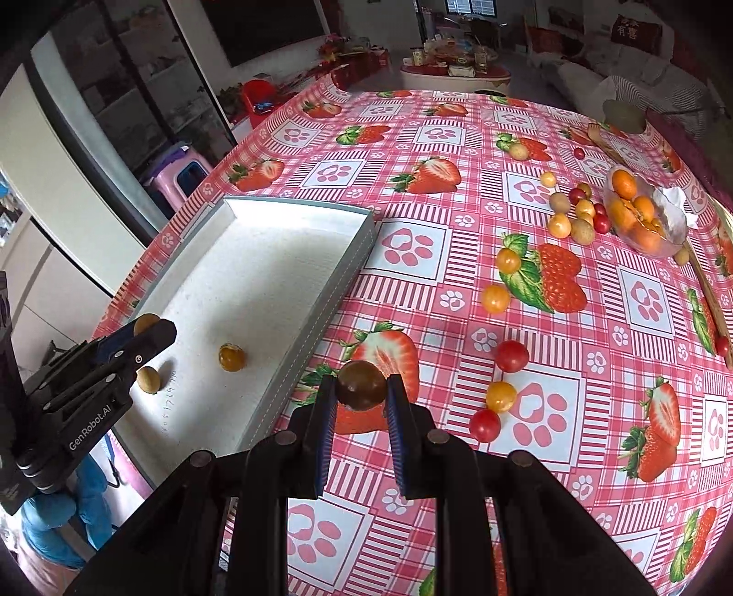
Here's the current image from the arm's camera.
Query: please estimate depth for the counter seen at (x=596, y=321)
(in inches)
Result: 6.7 in
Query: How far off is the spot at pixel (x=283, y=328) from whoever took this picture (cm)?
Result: 22.6 cm
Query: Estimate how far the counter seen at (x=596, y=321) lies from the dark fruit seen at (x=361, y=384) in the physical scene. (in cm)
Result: 20.3 cm
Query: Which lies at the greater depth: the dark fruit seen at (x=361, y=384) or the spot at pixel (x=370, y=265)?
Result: the spot at pixel (x=370, y=265)
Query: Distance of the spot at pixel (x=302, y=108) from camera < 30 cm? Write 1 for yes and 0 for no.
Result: 0
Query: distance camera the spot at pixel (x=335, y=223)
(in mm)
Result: 262 mm
